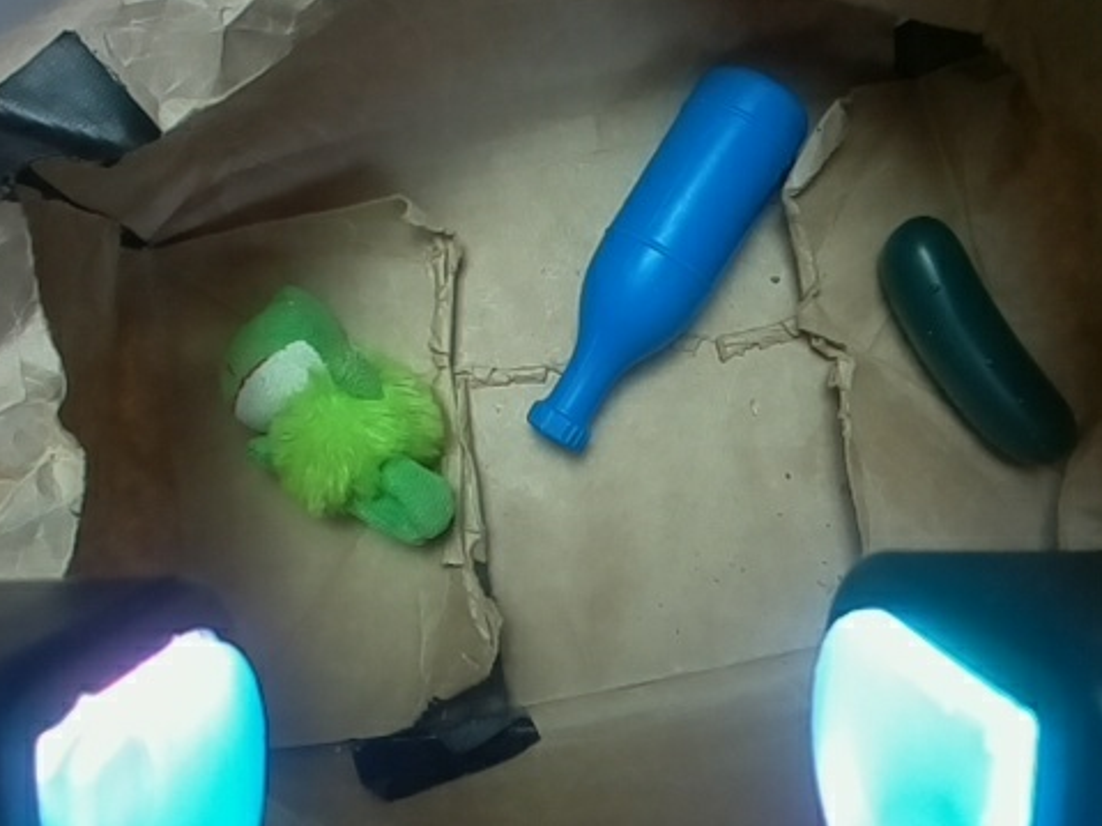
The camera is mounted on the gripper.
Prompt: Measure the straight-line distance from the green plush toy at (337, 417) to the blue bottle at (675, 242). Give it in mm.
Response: ~96 millimeters

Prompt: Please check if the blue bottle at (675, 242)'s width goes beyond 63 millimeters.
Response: no

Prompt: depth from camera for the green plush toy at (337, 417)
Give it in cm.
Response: ~18.8 centimeters

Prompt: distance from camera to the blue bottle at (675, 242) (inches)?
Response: ~7.7 inches

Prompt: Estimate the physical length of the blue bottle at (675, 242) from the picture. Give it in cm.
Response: ~10.9 centimeters

